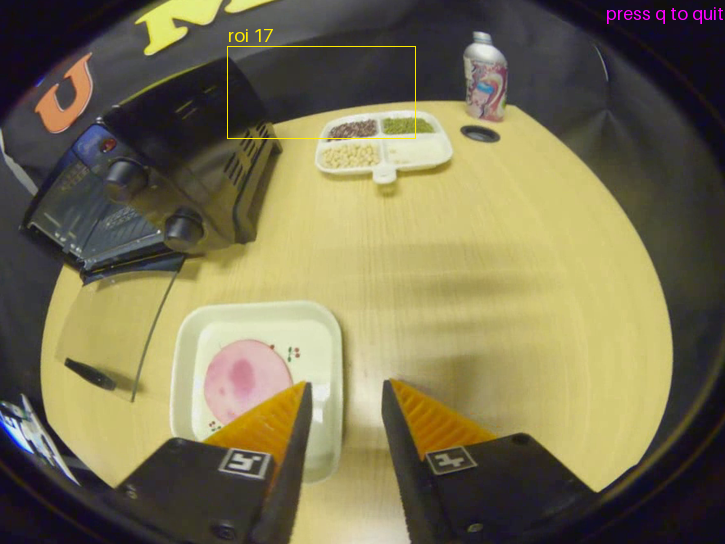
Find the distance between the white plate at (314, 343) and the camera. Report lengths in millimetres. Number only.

183

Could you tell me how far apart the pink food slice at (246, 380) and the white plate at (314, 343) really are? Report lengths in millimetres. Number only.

64

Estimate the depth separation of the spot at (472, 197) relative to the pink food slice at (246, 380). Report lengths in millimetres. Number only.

61

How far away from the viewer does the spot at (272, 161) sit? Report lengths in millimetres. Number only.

329

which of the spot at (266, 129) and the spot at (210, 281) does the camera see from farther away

spot at (266, 129)

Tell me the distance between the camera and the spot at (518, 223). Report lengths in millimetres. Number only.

210

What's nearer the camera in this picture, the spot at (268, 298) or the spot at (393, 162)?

spot at (268, 298)

